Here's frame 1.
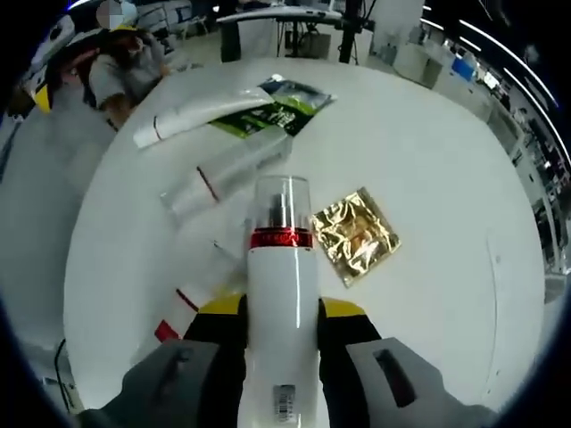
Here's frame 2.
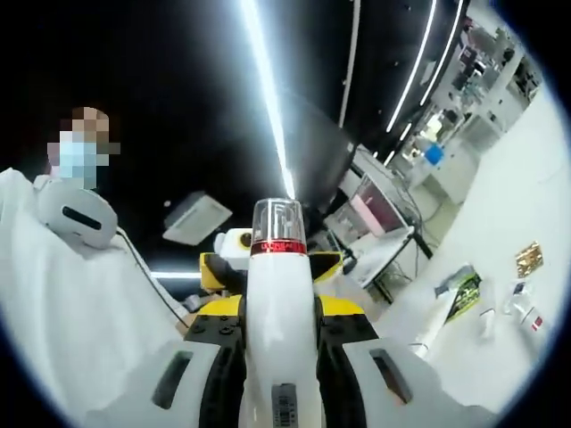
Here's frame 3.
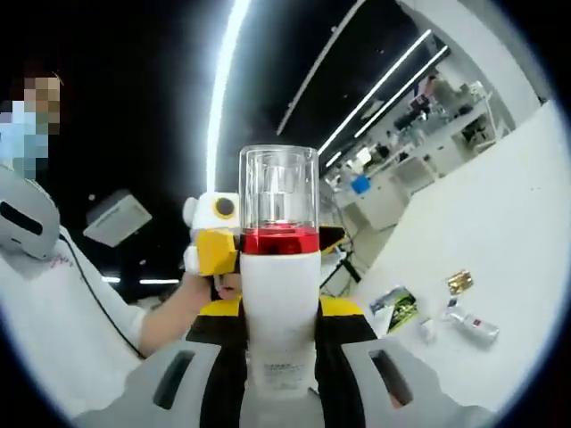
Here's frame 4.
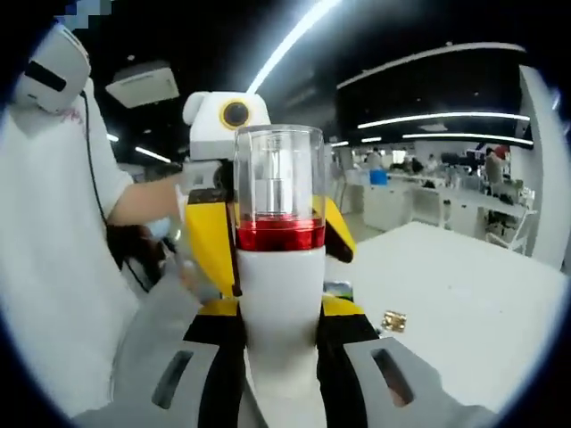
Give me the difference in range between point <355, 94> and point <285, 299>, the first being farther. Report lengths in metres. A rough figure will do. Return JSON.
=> {"estimate_m": 3.24}
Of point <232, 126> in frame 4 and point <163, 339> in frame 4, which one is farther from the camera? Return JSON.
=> {"estimate": "point <163, 339> in frame 4"}
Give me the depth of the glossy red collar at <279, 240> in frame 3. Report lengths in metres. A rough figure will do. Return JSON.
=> {"estimate_m": 0.08}
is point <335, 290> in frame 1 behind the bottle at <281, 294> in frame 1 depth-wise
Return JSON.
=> {"estimate": true}
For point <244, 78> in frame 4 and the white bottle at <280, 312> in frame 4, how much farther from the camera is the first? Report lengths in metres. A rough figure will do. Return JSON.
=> {"estimate_m": 2.17}
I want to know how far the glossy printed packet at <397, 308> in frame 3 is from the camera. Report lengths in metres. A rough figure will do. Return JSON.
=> {"estimate_m": 0.37}
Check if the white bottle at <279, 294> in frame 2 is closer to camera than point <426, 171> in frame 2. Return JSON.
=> {"estimate": true}
